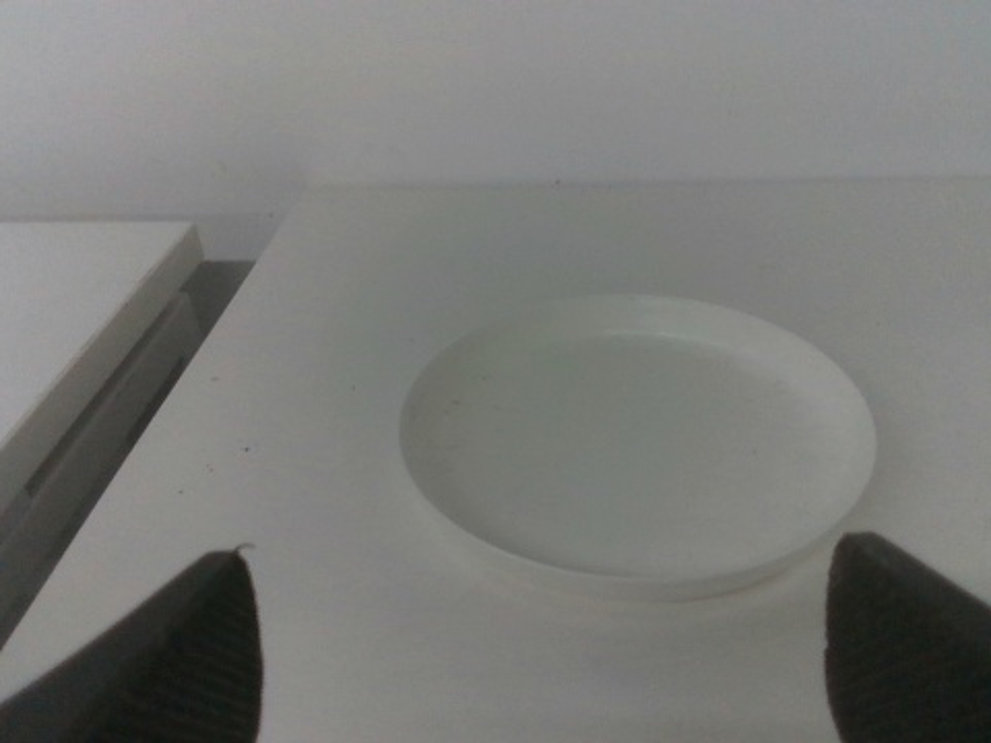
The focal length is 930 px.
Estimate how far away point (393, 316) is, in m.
0.48
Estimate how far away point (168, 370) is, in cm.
52.1
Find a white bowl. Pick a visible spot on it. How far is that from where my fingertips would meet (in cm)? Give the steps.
Where the fingertips would meet: at (542, 615), depth ≈ 11.9 cm
White bowl: at (636, 438), depth ≈ 38.5 cm
Forward = object depth - fingertip depth = 38.5 - 11.9 = 26.6 cm
Right of the fingertips ≈ 4.8 cm
Down from the fingertips ≈ -0.4 cm
Distance = sqrt(forward^2 + right^2 + down^2) = sqrt(26.6^2 + 4.8^2 + (-0.4)^2) = 27.0 cm
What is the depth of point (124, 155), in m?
0.62
